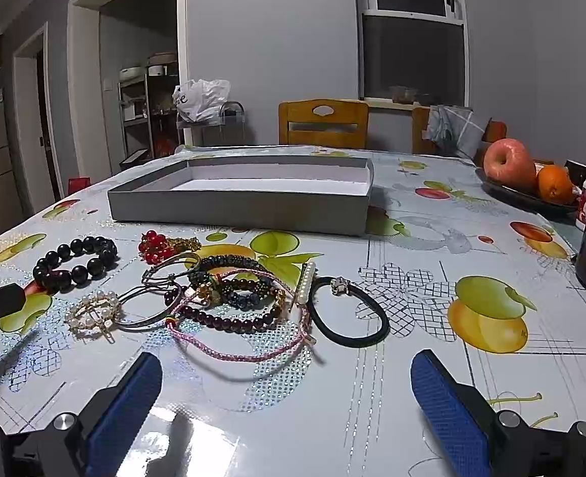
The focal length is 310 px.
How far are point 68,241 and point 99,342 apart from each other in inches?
8.37

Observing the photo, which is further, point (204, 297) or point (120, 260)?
point (120, 260)

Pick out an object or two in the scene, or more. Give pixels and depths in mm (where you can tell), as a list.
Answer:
- pink cord (247, 343)
- black hair tie (348, 313)
- bag (201, 98): 1292 mm

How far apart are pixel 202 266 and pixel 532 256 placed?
0.978ft

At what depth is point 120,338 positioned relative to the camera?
5.91 inches

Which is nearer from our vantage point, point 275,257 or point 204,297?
point 204,297

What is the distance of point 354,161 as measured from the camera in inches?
16.76

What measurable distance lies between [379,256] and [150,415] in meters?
0.192

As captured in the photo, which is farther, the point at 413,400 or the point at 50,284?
the point at 50,284

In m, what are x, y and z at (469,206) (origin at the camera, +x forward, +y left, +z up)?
(0.369, -0.236, 0.048)

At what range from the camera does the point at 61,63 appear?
5.513 feet

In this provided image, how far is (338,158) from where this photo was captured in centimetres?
43.1

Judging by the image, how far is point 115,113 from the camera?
227.6cm

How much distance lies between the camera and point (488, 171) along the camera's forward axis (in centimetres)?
40.9

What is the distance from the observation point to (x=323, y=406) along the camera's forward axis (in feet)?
0.374

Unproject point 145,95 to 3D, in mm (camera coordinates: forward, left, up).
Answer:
(2226, 1220, 1242)

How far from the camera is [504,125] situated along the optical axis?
998mm

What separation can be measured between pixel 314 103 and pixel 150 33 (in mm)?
2355
